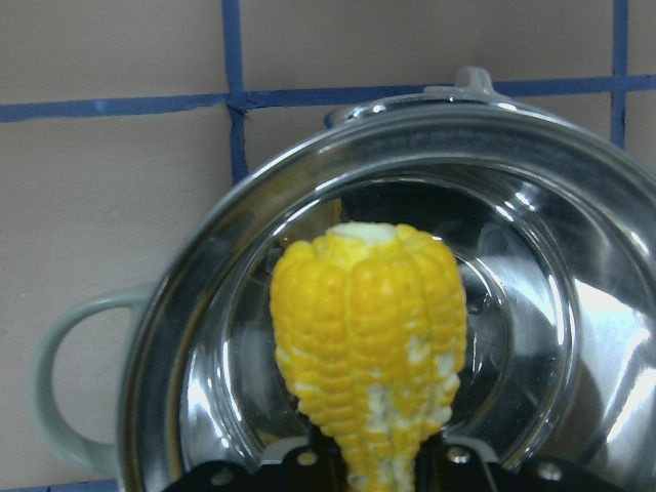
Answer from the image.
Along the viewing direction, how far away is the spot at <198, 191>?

I'd say 28.9 centimetres.

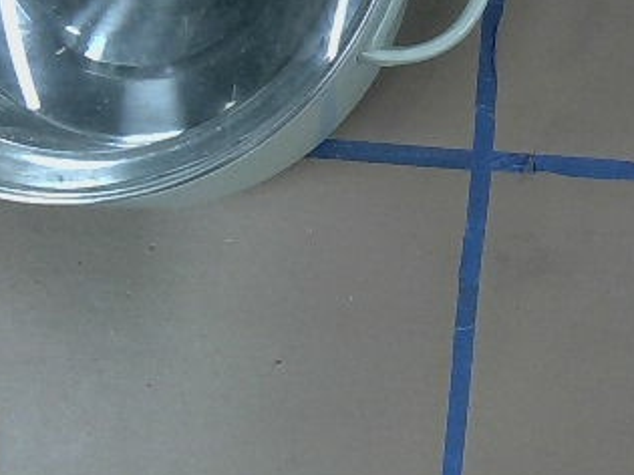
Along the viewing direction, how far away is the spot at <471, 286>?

I'd say 46.6 centimetres.

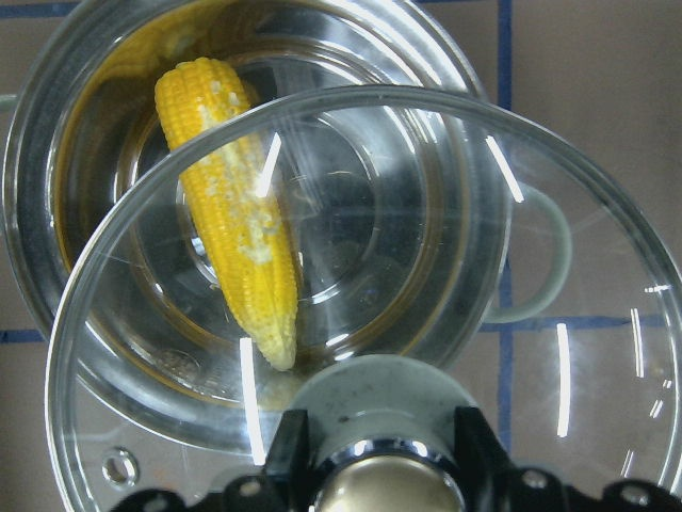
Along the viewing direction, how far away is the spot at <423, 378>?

I'd say 15.0 centimetres.

